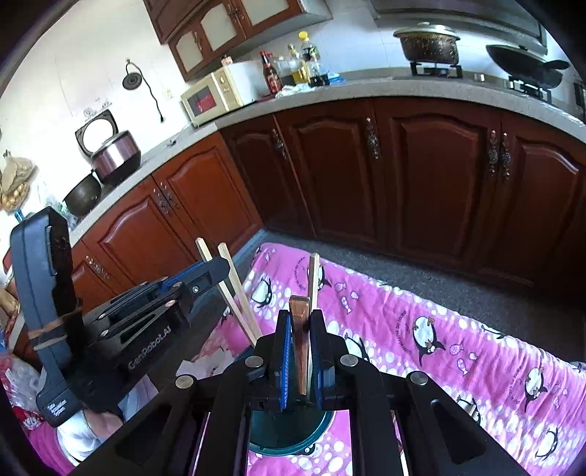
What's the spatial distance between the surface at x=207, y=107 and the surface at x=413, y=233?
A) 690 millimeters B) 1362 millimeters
B
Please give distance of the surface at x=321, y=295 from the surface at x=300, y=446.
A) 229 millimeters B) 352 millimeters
A
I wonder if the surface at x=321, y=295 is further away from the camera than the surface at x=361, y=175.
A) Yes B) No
B
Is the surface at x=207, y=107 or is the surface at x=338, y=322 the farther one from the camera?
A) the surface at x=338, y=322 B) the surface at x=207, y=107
B
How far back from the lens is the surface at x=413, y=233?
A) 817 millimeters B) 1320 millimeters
A
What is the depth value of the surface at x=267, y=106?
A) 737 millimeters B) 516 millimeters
A
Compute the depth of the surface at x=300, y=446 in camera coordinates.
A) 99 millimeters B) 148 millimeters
B
